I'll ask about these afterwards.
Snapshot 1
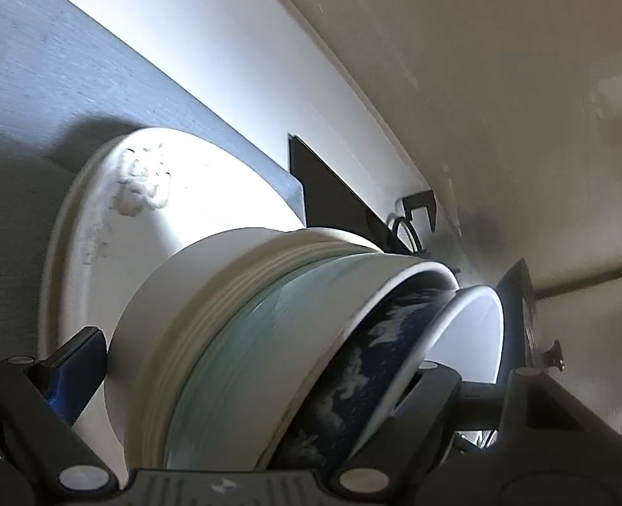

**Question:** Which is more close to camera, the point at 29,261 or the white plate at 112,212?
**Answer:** the point at 29,261

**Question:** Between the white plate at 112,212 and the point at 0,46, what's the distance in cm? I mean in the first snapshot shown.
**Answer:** 9 cm

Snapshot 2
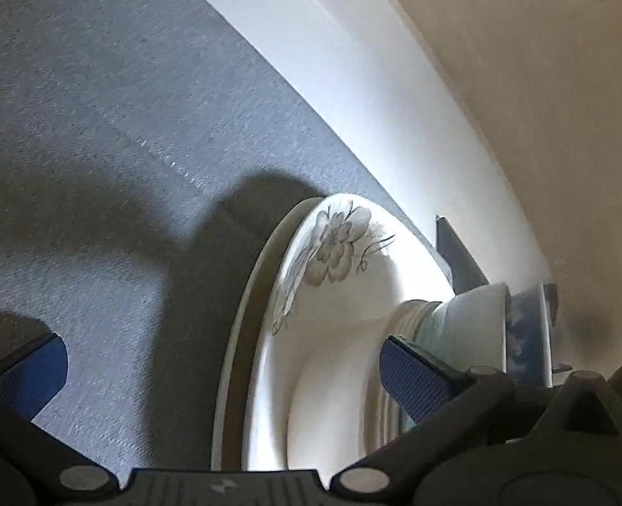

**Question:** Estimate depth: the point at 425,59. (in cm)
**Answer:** 39 cm

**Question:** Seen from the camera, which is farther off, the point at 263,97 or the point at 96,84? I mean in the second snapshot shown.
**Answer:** the point at 263,97

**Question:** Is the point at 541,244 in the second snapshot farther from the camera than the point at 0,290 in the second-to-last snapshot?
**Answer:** yes

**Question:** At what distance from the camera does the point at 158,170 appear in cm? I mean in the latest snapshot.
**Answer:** 15 cm

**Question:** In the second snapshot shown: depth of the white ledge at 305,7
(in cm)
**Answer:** 27 cm

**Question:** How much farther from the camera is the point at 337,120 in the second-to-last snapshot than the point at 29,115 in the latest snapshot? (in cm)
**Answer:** 37 cm

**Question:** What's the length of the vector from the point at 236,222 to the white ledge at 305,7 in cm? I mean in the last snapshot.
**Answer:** 17 cm

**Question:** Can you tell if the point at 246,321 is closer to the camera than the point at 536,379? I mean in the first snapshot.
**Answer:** no

